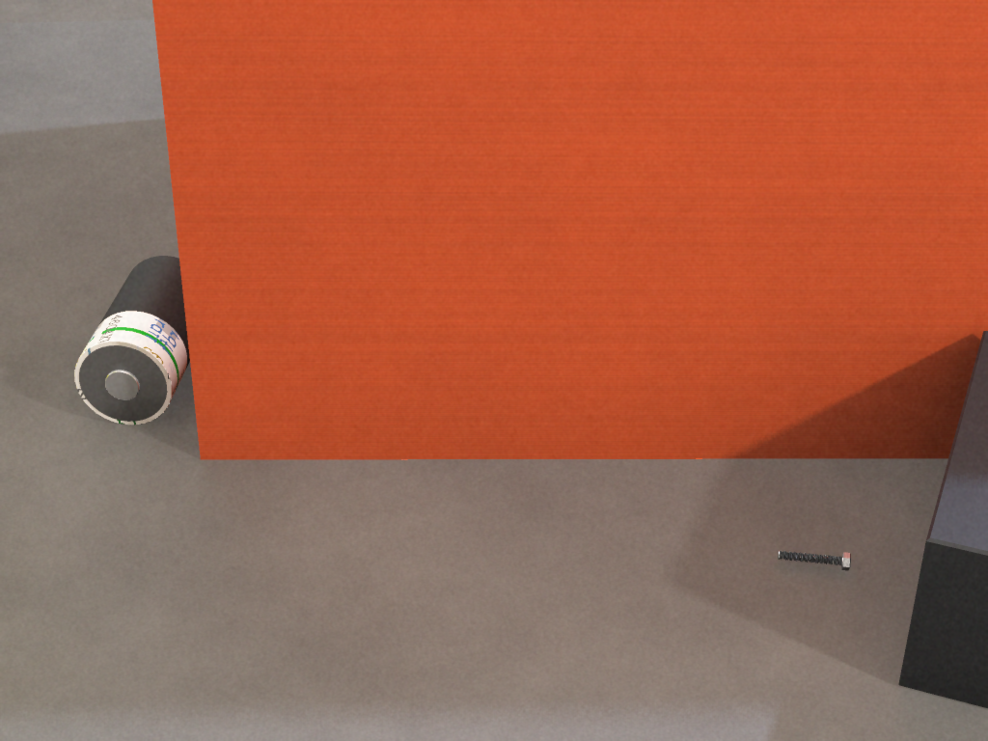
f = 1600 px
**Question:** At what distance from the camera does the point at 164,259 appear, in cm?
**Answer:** 57.1 cm.

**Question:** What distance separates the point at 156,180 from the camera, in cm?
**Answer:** 70.4 cm.

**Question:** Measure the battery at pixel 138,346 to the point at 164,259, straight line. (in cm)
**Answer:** 5.8 cm.

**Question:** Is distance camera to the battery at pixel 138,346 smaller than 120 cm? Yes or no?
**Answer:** Yes.

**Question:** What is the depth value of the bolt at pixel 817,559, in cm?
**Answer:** 47.6 cm.

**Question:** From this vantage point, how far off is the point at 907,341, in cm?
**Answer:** 50.3 cm.

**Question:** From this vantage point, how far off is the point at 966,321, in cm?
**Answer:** 50.0 cm.

